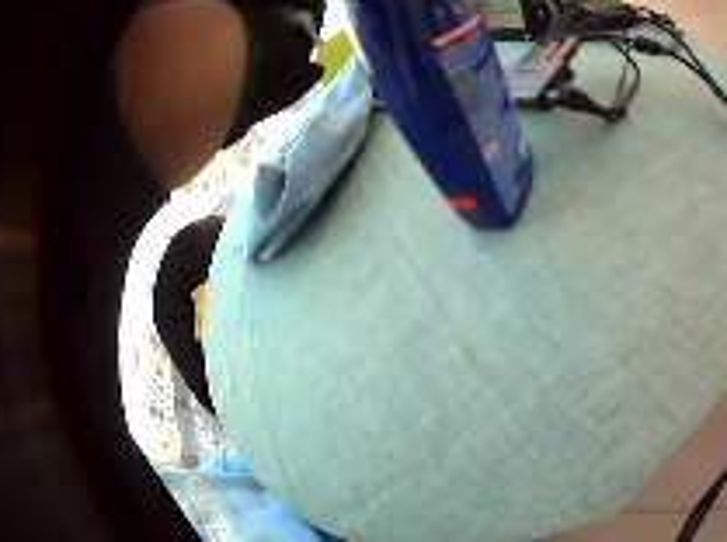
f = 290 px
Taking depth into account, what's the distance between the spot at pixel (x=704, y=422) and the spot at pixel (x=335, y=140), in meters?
Approx. 0.360 meters
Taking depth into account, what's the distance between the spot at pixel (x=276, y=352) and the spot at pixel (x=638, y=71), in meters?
Approx. 0.424 meters
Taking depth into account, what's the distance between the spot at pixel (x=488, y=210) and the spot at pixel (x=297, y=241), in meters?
Approx. 0.209 meters
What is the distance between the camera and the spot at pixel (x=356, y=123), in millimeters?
Approx. 292 millimeters
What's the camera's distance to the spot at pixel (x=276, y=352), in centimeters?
Approx. 26.3 centimeters
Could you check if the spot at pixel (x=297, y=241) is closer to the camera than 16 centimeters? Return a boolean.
False
